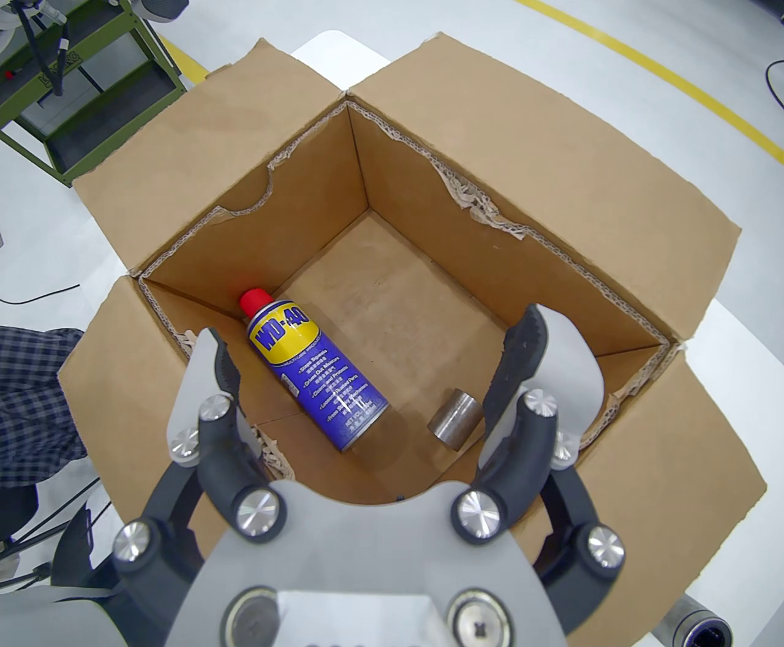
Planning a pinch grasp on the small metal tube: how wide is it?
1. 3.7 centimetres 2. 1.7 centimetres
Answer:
1
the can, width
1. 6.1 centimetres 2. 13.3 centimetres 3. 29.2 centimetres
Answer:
1
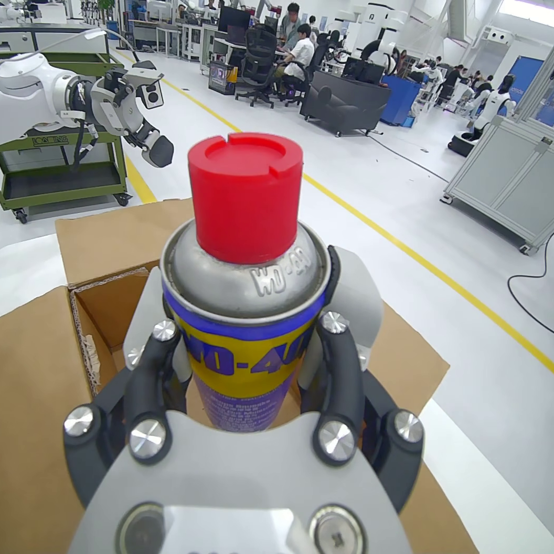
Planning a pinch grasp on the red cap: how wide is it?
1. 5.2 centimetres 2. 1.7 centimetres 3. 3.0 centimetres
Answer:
3
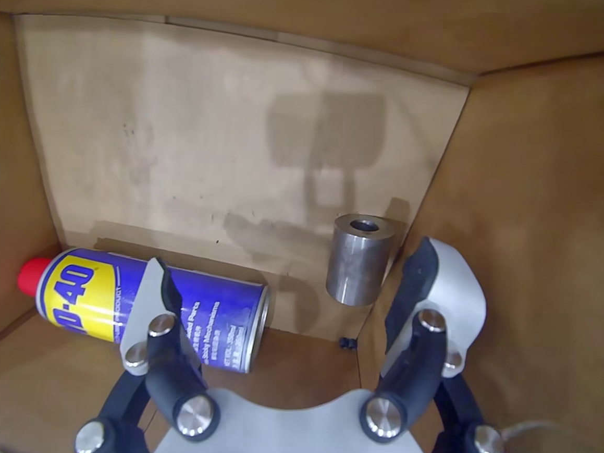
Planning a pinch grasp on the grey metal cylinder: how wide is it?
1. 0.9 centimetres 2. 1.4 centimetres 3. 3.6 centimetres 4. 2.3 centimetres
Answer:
3
